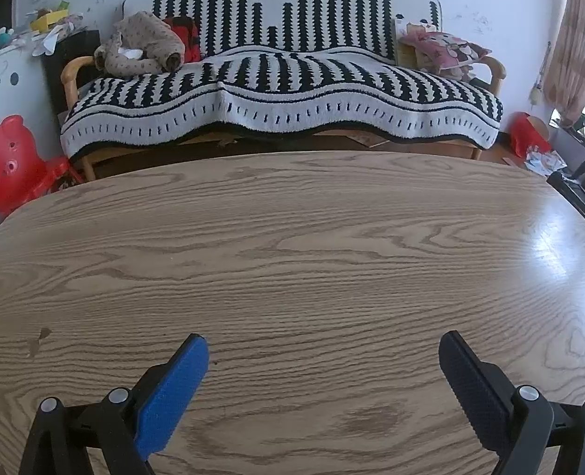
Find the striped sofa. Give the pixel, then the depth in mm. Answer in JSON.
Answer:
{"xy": [282, 87], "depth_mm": 795}

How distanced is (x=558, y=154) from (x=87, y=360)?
2909mm

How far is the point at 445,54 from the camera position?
2.917 feet

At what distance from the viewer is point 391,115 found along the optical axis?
855 mm

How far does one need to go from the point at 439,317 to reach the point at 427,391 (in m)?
0.075

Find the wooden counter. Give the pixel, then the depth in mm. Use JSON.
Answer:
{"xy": [301, 251], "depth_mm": 290}

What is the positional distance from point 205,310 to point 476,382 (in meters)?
0.219

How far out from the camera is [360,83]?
2.645 feet

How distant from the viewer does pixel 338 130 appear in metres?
0.885

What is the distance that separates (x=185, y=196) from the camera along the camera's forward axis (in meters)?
0.359

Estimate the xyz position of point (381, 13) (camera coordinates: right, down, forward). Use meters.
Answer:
(0.403, -1.138, 1.057)

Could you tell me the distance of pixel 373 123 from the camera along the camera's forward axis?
874mm

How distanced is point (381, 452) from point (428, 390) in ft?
0.207

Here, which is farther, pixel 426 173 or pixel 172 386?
pixel 426 173

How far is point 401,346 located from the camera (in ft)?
0.696

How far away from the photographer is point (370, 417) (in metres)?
0.171

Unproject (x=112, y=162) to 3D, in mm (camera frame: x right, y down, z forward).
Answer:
(-674, -284, 891)

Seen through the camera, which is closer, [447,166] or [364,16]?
[447,166]

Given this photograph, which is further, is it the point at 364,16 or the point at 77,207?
the point at 364,16
